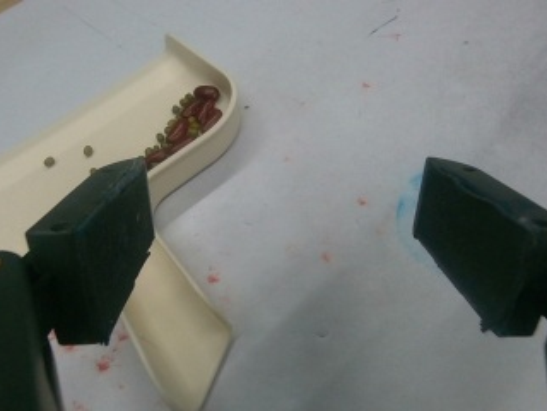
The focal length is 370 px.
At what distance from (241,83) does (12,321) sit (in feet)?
0.60

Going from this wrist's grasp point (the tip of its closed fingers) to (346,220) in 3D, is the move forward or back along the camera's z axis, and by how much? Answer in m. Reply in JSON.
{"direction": "forward", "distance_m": 0.047}

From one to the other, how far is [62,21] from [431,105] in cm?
28.6

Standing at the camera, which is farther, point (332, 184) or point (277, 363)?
point (332, 184)

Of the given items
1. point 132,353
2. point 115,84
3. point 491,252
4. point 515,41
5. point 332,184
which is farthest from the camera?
point 115,84

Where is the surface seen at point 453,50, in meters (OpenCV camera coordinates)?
(0.097, -0.083, 0.200)

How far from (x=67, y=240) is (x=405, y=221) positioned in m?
0.12

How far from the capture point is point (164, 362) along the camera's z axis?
13.5 cm

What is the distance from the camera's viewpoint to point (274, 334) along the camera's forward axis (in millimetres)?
134

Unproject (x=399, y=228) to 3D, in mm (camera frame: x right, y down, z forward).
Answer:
(50, 9, 149)

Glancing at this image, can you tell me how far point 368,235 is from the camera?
0.15m

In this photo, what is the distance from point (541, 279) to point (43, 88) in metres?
0.28

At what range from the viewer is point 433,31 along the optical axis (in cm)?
21.1

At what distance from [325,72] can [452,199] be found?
138 millimetres

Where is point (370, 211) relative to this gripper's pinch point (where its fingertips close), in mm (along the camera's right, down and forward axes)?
(38, 7, 48)

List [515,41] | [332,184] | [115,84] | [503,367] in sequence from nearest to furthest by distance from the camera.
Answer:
1. [503,367]
2. [332,184]
3. [515,41]
4. [115,84]

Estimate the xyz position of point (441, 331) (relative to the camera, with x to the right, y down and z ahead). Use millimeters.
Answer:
(57, 43, 126)

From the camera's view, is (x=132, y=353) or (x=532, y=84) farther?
(x=532, y=84)

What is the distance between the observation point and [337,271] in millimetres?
144

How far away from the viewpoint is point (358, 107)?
18.8 centimetres

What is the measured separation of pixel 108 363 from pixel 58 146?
132mm

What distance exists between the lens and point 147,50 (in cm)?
24.8

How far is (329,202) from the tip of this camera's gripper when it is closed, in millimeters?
58

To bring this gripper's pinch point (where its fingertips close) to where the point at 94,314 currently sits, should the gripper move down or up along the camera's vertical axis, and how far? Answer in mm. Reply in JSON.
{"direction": "down", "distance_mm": 26}

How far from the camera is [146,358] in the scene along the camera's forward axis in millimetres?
135

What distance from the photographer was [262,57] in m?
0.22
